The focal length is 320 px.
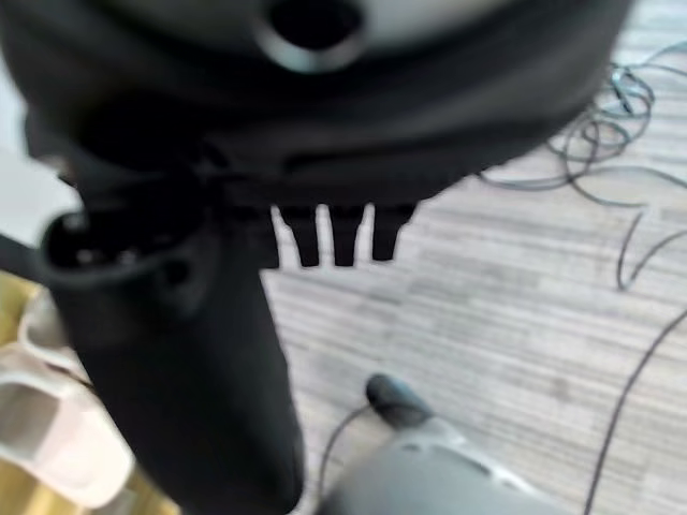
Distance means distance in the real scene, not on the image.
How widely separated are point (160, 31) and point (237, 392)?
7.0cm

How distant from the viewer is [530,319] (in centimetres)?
55.0

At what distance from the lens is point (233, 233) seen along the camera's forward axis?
7.1cm

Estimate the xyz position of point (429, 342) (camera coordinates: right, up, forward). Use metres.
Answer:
(0.156, -0.135, 0.574)

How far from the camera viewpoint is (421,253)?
25.21 inches

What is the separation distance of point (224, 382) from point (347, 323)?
557 millimetres

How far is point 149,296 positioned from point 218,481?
0.061 metres

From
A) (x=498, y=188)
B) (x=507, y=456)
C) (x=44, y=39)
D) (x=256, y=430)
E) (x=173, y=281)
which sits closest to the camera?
(x=44, y=39)

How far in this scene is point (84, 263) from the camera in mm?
64

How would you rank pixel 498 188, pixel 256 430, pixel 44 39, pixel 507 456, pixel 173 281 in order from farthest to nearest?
pixel 498 188 → pixel 507 456 → pixel 256 430 → pixel 173 281 → pixel 44 39

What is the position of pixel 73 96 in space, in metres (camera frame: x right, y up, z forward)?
(-0.037, 0.024, 0.045)

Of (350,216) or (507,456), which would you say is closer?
(350,216)

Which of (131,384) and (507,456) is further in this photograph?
(507,456)

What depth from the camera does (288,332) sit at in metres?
0.649

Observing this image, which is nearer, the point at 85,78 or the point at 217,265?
the point at 85,78

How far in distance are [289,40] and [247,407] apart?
0.252 feet

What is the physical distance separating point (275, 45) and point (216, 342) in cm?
5.6

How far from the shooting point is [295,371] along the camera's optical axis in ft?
2.017

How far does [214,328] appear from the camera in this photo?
69 mm

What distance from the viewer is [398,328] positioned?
1.954ft

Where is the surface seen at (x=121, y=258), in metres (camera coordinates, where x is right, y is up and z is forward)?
(-0.044, 0.002, 0.065)

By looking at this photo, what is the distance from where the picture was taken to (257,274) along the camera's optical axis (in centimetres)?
8.0

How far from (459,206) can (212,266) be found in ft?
2.155
